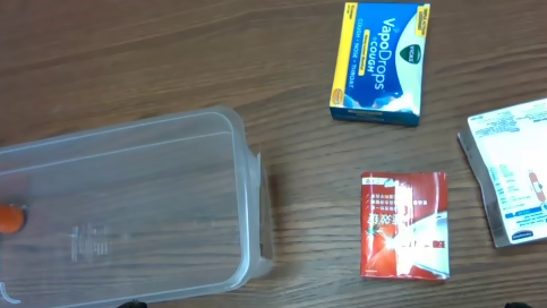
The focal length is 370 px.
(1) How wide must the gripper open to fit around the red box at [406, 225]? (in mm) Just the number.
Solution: 68
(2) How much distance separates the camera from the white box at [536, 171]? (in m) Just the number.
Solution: 0.284
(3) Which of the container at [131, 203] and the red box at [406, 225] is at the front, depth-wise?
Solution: red box
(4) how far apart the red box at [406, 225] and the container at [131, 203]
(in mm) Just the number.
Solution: 272
